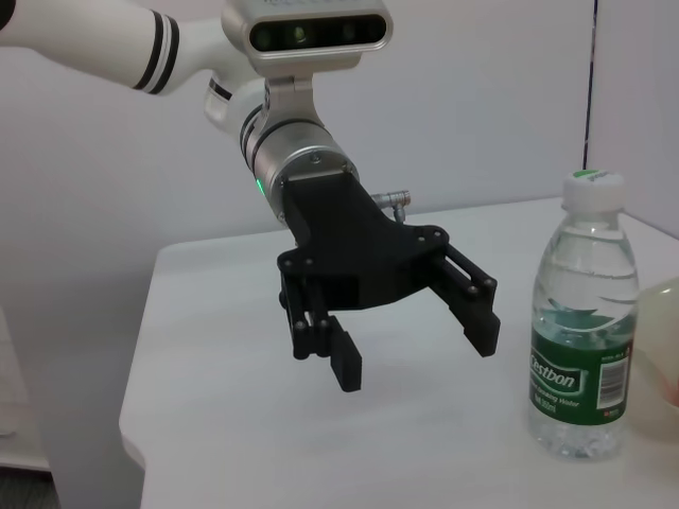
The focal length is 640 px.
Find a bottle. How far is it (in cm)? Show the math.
Location: (582, 330)
Opposite edges: (573, 457), (595, 170)
Size in the image = sqrt((595 - 573)**2 + (457 - 170)**2) = 288 px
True size ~ 17.8 cm
Distance = focal length * true size / size in the image = 640 * 17.8 / 288 = 39.6 cm
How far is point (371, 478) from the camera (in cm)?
40.3
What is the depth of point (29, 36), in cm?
39.3
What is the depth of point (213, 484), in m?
0.407
